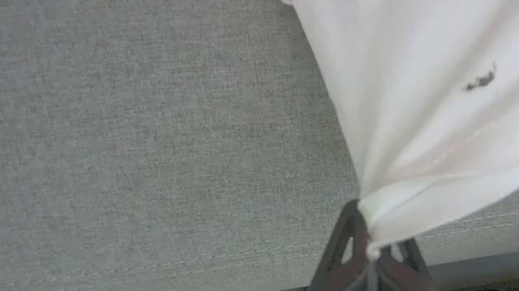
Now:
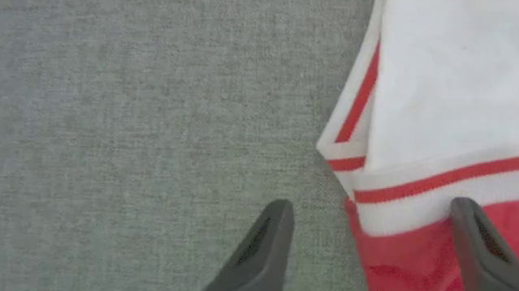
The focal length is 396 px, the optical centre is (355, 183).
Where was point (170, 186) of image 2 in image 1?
out of view
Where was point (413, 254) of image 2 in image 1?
out of view
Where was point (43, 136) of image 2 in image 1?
out of view
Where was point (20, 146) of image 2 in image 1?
out of view
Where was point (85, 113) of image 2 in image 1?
out of view
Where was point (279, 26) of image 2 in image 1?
out of view
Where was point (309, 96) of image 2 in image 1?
out of view
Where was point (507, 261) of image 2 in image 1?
on the gripper
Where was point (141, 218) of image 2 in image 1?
out of view
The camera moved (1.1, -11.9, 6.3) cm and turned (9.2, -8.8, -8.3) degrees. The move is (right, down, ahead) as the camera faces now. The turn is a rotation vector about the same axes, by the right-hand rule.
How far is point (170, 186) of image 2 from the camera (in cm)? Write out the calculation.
Same point in image 1: out of view, so can't triangulate
Estimated depth ≈ 12.5 cm
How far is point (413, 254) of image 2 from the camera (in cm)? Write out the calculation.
Same point in image 1: out of view, so can't triangulate
Estimated depth ≈ 10.9 cm
